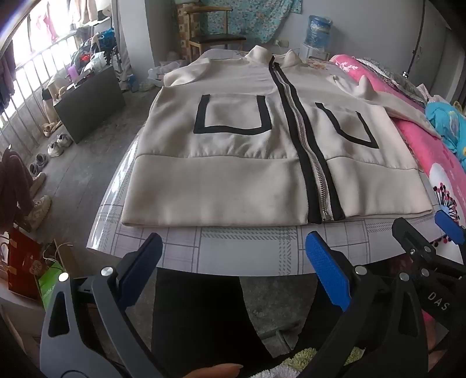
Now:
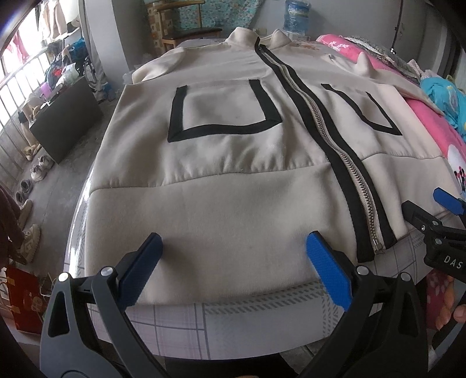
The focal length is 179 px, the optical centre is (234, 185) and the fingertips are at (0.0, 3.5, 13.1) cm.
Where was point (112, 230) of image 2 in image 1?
[152, 178]
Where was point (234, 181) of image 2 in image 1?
[233, 160]
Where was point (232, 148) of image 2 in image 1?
[235, 141]
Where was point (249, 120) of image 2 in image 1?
[250, 126]
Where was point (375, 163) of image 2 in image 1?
[336, 163]
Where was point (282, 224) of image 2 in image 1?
[258, 189]
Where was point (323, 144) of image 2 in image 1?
[299, 147]
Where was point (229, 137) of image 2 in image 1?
[234, 135]
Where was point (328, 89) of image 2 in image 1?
[319, 107]
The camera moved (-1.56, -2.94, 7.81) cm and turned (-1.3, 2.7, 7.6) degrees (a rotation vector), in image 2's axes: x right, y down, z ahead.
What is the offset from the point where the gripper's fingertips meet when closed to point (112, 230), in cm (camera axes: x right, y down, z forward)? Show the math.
In image 1: (152, 178)
Lens distortion: too large to triangulate
Depth by eye ~ 10.1 cm
Right of the camera ~ -8.4 cm
Down from the camera ~ 3.1 cm
From the fingertips = (right, down, depth) - fingertips = (-8.4, 3.1, 10.1) - (0.0, 3.5, 13.1) = (-8.4, -0.4, -3.0) cm
Is that point where the fingertips would close? no
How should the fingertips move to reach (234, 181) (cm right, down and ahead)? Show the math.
In image 1: (233, 160)
Lens distortion: small
With the camera's turn undone = (233, 160) rotated by (1.3, -2.7, -7.6) degrees = (221, 157)
Parallax in y = 157 - 181 = -24 px
Pixels from centre = 157 - 185 = -28 px
Depth = (focal length * move down - pixels from centre * move ahead) / parallax = (179 * (-2.94) - (-28) * 7.81) / (-24) = (-526.26 - (-218.68)) / (-24) = -307.58 / (-24) = 12.8 cm
Right of the camera = (x - centre x) * depth / focal length = (234 - 234) * 12.8 / 179 = 0.0 cm
Down from the camera = (y - centre y) * depth / focal length = (181 - 185) * 12.8 / 179 = -0.3 cm
From the fingertips = (right, down, depth) - fingertips = (0.0, -0.3, 12.8) - (0.0, 3.5, 13.1) = (0.0, -3.8, -0.3) cm
Is that point where the fingertips would close? no
